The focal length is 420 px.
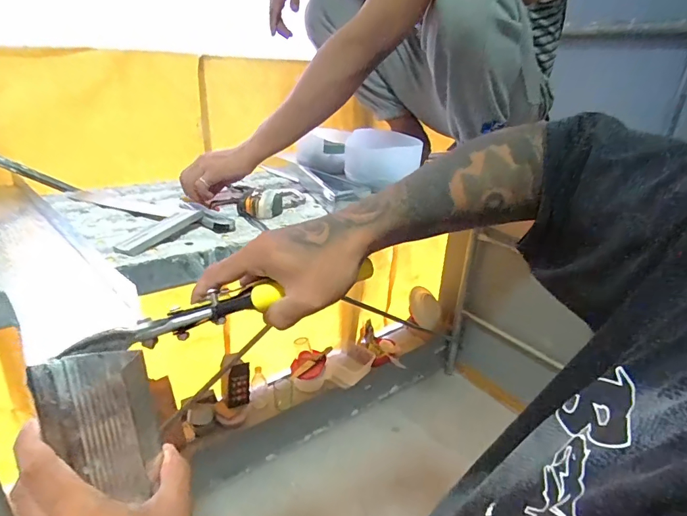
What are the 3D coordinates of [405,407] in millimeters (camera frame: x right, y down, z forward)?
(298, 718, 1997)

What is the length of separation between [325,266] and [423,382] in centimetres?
198.0

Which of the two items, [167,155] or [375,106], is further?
[167,155]

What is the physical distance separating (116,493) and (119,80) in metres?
1.044

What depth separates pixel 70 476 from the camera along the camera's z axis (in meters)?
0.257

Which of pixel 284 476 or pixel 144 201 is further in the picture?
pixel 284 476

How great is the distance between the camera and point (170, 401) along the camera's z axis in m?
1.428

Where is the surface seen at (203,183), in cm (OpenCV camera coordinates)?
(-23.7, -12.6, 70.9)

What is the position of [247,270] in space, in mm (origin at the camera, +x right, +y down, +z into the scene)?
(-77, 10, 336)

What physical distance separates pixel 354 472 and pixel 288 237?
168.4 centimetres

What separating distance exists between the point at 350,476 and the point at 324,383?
1.322ft

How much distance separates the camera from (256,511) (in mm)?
1498

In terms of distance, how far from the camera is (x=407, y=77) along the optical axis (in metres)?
1.041

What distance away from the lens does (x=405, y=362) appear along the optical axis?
7.504 ft

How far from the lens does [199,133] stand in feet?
4.129

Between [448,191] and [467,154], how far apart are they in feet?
0.150

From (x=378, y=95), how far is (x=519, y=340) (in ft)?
4.324

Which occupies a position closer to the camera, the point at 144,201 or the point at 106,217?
the point at 106,217

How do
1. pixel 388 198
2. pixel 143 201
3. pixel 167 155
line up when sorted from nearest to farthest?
pixel 388 198 < pixel 143 201 < pixel 167 155

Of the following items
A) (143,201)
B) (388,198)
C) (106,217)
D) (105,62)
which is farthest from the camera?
(105,62)

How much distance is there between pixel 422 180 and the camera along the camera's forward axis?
36.1cm

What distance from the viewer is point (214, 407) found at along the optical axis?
1551 millimetres

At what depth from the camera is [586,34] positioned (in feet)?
3.987
